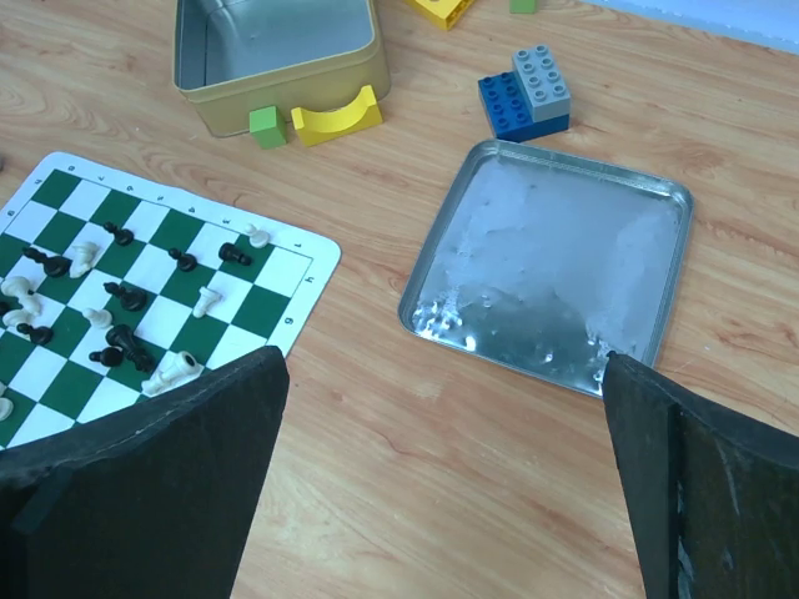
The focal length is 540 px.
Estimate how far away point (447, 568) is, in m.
0.334
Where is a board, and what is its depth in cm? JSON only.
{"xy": [78, 194], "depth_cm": 49.3}
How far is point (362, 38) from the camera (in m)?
0.533
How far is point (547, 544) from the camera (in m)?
0.334
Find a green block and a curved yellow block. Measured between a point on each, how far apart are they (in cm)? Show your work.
Green block: pixel (265, 121), depth ~ 47.2 cm
Curved yellow block: pixel (320, 127), depth ~ 47.7 cm
Offset across the image ~ 4.8 cm
Depth offset = 47.7 - 47.2 = 0.5 cm
Straight-line distance = sqrt(offset across the image**2 + depth offset**2) = sqrt(4.8**2 + 0.5**2) = 4.8 cm
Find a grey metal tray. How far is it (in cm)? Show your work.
Pixel: (541, 290)
Opposite edges: (433, 226), (671, 300)
Apparent size = sqrt((671 - 433)**2 + (300 - 226)**2) = 249 px
Physical size ~ 19.0 cm
Distance from the camera = focal length * physical size / apparent size = 540 * 19.0 / 249 = 41.2 cm
